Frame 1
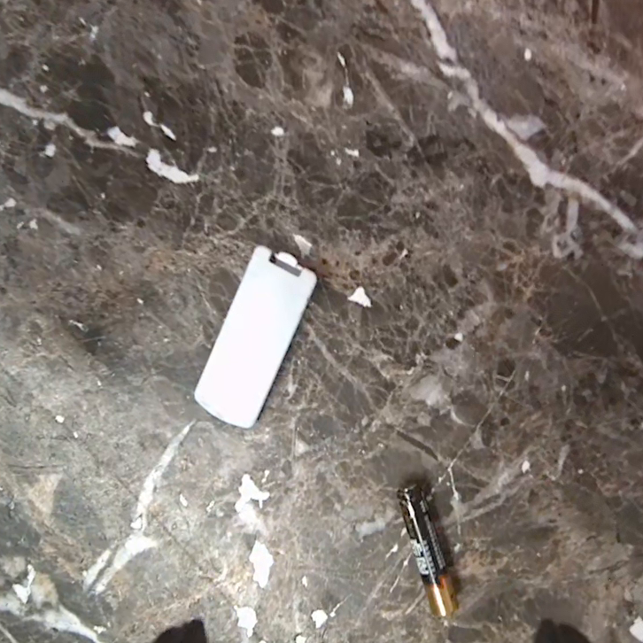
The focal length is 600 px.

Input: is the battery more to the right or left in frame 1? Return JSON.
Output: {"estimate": "right"}
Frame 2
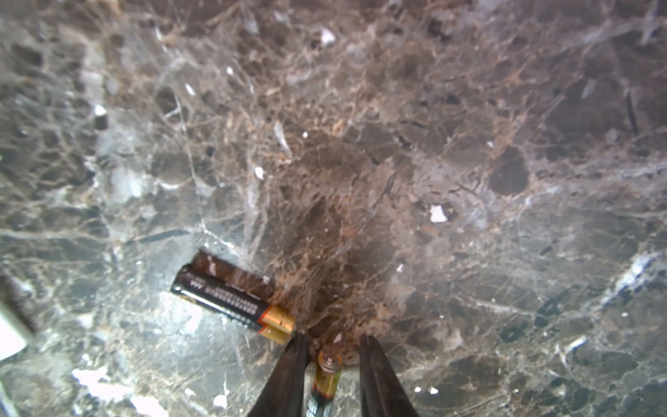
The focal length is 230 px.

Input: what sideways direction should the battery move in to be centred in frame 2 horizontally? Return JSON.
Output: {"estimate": "right"}
